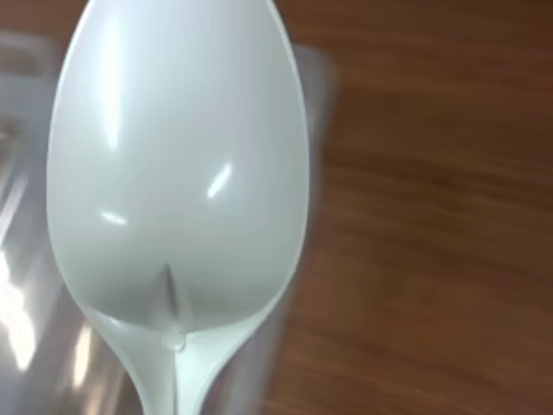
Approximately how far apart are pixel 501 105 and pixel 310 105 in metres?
0.106

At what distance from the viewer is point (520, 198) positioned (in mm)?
345

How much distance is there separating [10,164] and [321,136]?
0.209 metres

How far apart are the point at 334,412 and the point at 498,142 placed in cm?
17.2

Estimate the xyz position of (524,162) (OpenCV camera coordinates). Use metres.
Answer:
(0.130, -0.023, 0.352)

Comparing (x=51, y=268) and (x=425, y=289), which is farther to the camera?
(x=51, y=268)

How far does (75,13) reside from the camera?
437 millimetres

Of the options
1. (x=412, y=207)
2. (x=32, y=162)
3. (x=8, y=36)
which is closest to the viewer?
(x=8, y=36)

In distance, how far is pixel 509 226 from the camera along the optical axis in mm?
340

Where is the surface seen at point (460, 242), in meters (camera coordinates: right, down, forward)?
(0.095, 0.019, 0.340)

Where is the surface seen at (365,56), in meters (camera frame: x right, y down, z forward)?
(0.052, -0.092, 0.390)

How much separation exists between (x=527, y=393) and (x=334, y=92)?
19.7 cm

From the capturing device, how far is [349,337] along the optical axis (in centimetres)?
32.6

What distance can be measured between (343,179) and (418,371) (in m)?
0.113

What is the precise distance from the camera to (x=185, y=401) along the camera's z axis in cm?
8.9

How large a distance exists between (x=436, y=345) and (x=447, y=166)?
100mm

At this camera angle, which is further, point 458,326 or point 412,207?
point 412,207

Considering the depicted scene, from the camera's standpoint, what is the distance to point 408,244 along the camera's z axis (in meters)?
0.342

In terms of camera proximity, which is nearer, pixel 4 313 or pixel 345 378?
pixel 345 378

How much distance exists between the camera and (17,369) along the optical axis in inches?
13.36

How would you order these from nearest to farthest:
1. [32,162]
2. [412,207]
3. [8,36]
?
[8,36], [412,207], [32,162]

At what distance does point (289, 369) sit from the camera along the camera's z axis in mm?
323

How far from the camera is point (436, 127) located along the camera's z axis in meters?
0.366
